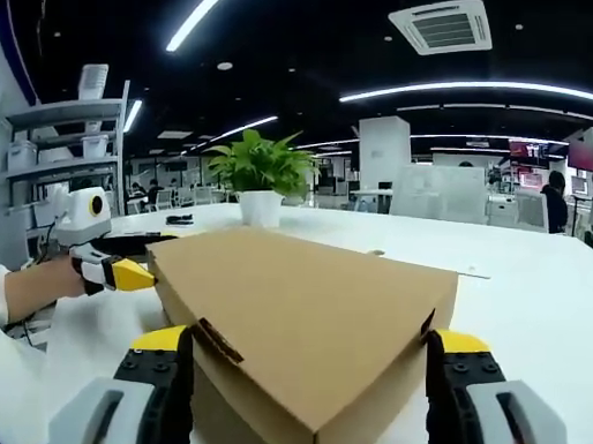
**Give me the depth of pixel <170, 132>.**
The camera sees pixel <170, 132> at a depth of 4.8 m.

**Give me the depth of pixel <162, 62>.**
The camera sees pixel <162, 62> at a depth of 2.3 m.

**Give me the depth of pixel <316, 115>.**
The camera sees pixel <316, 115> at a depth of 4.9 m.

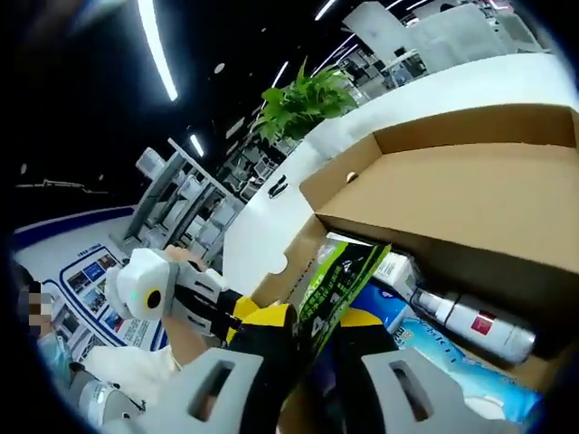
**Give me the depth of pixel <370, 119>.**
The camera sees pixel <370, 119> at a depth of 0.7 m.

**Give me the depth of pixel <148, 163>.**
The camera sees pixel <148, 163> at a depth of 1.7 m.

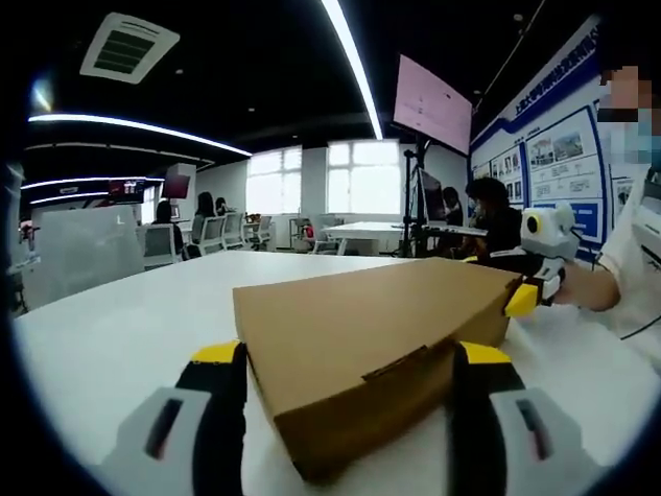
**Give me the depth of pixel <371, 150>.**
The camera sees pixel <371, 150> at a depth of 4.5 m.

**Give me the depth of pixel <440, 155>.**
The camera sees pixel <440, 155> at a depth of 4.0 m.

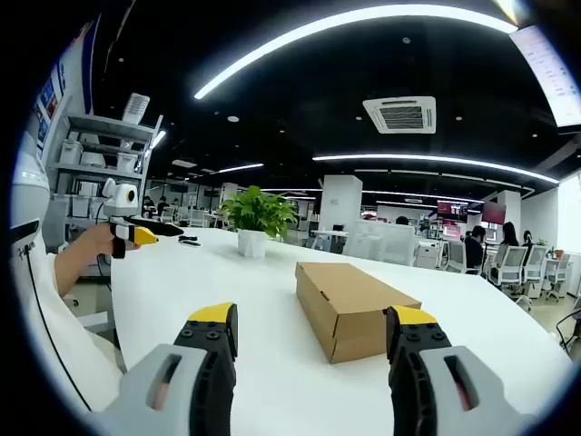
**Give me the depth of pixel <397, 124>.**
The camera sees pixel <397, 124> at a depth of 2.3 m.

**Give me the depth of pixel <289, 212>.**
The camera sees pixel <289, 212> at a depth of 0.9 m.

